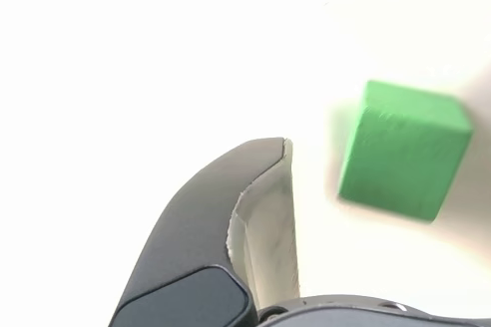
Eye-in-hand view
How wide do my fingers need to spread to hold the green cube?

Around 0.039 m.

